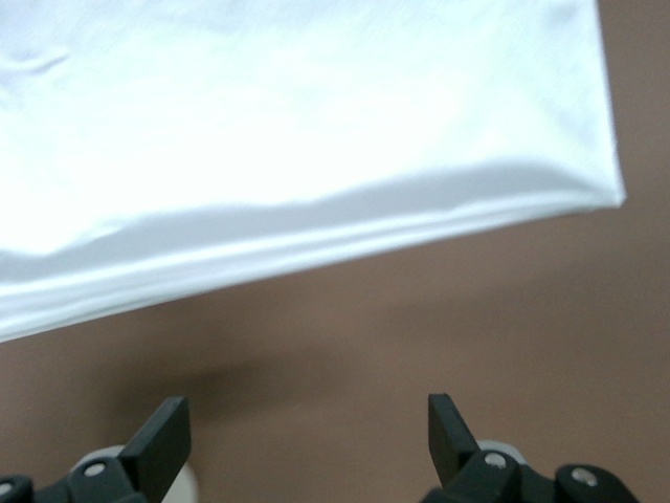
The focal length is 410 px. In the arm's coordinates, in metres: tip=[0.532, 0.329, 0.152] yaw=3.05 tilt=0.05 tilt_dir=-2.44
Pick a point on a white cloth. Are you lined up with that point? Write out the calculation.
White cloth: pixel (201, 146)
Going straight down, the gripper lands at: (314, 314)
Gap right in the picture ~ -0.081 m
Gap up in the picture ~ 0.129 m
Picture right, in the arm's axes = (cos(yaw), sin(yaw)) = (cos(3.05), sin(3.05)) = (-0.996, 0.091)
Picture up, in the arm's axes = (-sin(yaw), cos(yaw)) = (-0.091, -0.996)
Move = gap right * picture right + gap up * picture up = -0.081 * (-0.996, 0.091) + 0.129 * (-0.091, -0.996) = (0.069, -0.136) m
New position = tip + move = (0.532, 0.329) + (0.069, -0.136) = (0.601, 0.193) m
Distance to move = sqrt(0.069**2 + (-0.136)**2) = 0.153 m
Lined up (within 0.02 m)? 0.153 >= 0.02, so no
